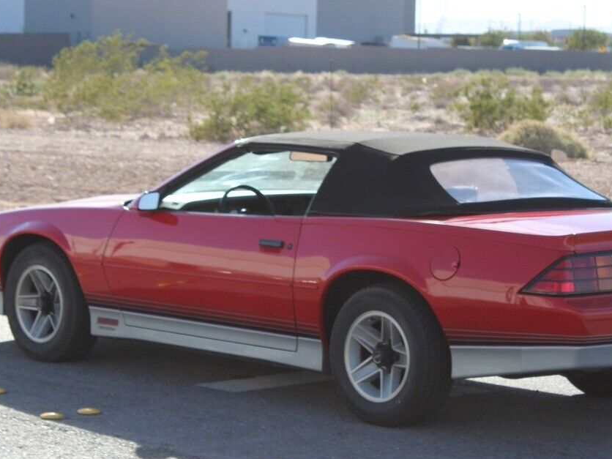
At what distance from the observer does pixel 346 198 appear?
6.91 meters

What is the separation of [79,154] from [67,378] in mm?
19802

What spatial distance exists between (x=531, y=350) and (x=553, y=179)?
154 centimetres

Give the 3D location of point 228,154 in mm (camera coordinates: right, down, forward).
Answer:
(-439, -425, 7528)

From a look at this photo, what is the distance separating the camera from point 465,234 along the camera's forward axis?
631 centimetres

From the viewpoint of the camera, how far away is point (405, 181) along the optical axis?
6.83m

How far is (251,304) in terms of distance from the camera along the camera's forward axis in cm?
709

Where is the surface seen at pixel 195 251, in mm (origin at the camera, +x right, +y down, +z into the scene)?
(-608, 122, 7372)

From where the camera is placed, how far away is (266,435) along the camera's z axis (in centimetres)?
652

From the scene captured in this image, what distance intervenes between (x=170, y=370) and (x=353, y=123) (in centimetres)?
3357

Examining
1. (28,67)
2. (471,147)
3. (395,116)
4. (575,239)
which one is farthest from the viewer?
(28,67)

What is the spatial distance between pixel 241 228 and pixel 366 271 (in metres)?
0.86

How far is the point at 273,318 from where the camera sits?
23.0 feet

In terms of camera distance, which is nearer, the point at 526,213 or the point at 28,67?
the point at 526,213

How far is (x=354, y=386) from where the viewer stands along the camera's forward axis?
6697 millimetres

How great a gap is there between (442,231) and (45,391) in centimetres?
251

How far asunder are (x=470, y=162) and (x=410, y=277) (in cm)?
103

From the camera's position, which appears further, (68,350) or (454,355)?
(68,350)

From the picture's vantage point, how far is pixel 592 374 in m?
7.41

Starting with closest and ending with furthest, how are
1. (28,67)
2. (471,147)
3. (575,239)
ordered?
(575,239), (471,147), (28,67)

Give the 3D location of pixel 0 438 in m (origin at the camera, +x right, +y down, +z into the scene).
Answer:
(-1.46, 1.00, 6.41)

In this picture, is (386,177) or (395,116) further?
(395,116)

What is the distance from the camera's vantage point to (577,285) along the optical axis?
6.01 meters
